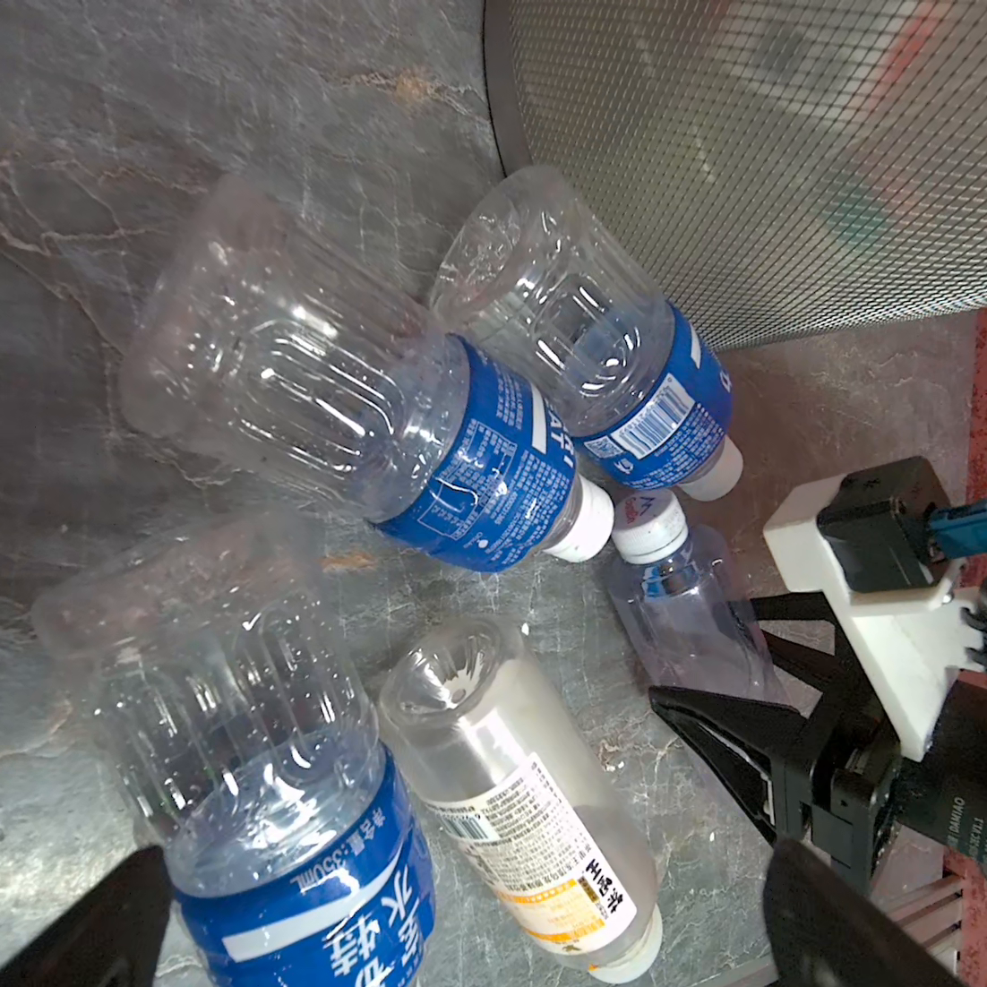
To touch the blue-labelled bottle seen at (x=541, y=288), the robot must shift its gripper 2.7 centimeters right, 6.6 centimeters up and 14.6 centimeters forward.
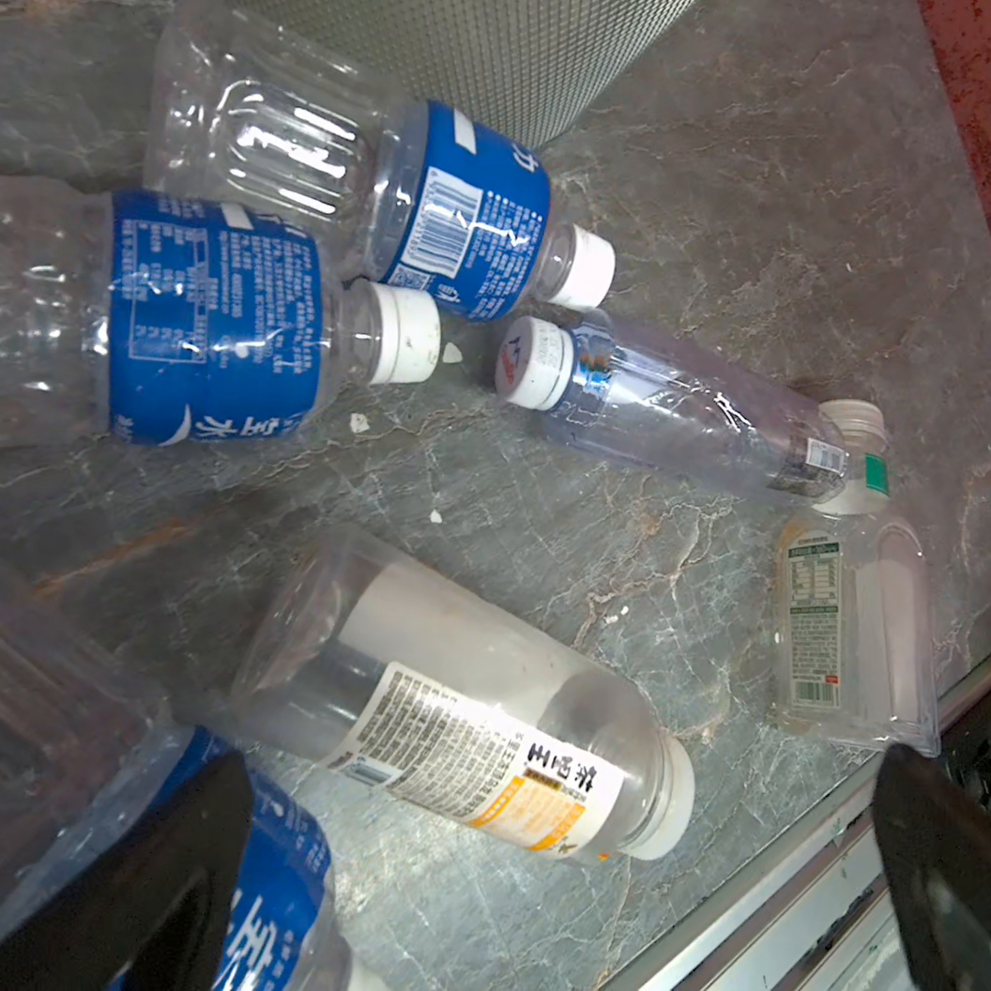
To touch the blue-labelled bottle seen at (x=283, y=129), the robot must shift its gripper 7.6 centimeters left, 7.7 centimeters up and 13.4 centimeters forward.
